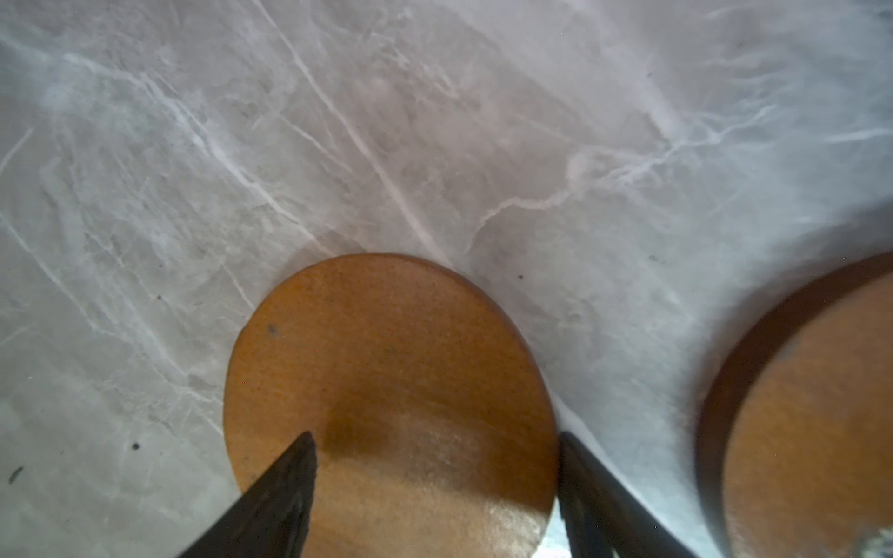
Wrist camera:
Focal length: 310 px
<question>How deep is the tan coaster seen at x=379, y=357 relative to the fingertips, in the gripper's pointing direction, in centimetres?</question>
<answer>1.2 centimetres</answer>
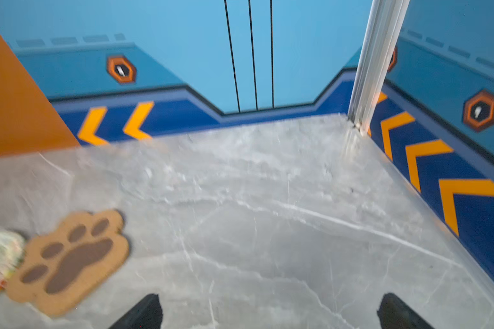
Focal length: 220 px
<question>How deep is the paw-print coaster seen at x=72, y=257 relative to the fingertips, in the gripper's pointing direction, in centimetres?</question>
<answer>12.8 centimetres</answer>
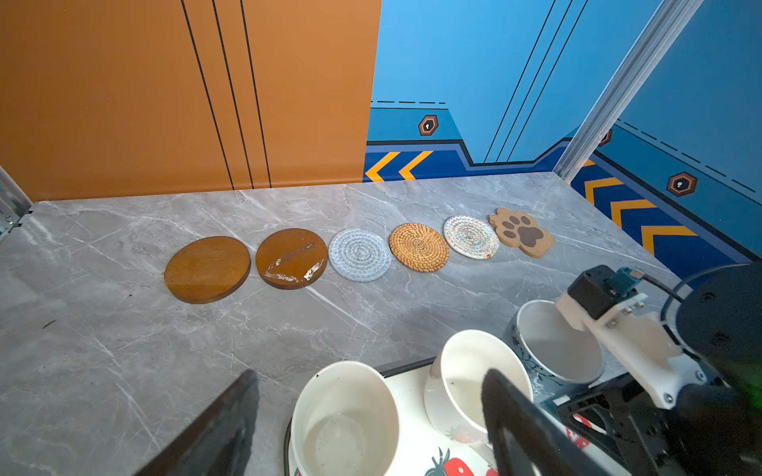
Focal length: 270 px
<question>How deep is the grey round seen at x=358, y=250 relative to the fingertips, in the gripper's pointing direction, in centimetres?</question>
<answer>32.8 centimetres</answer>
